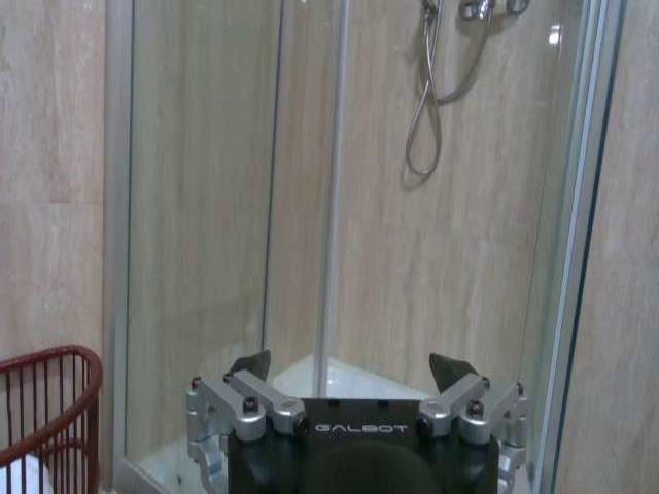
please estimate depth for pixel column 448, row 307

119.9 cm

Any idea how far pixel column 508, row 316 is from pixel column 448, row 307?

19.0 cm

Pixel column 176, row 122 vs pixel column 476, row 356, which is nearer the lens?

pixel column 176, row 122

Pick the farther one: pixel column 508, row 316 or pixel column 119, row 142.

pixel column 508, row 316

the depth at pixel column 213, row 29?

80.9 cm

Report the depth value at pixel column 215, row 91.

84.4 cm

